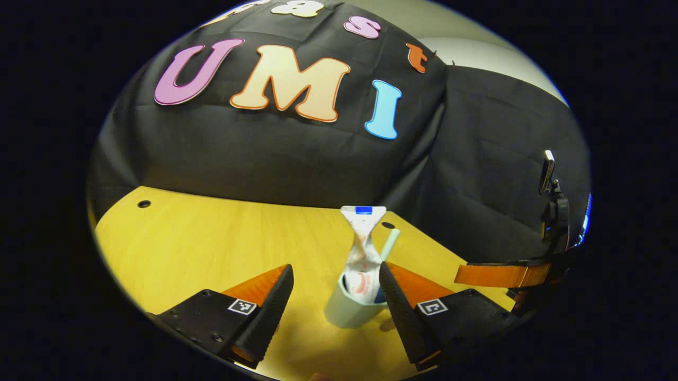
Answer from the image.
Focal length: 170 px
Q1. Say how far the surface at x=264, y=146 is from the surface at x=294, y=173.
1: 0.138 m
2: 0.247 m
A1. 1

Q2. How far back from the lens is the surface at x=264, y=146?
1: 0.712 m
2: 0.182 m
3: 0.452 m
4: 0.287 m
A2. 3

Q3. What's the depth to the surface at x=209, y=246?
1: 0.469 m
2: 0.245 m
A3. 2

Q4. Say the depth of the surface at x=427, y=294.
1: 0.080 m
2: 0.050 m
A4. 1

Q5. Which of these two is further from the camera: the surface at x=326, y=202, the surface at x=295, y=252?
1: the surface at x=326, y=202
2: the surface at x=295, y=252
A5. 1

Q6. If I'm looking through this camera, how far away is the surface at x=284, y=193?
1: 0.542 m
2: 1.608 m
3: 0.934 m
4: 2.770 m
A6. 1

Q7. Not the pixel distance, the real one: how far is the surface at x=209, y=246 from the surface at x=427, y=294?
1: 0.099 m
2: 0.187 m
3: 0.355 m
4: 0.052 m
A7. 3

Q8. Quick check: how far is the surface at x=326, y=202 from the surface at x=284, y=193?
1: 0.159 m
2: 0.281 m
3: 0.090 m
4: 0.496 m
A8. 1

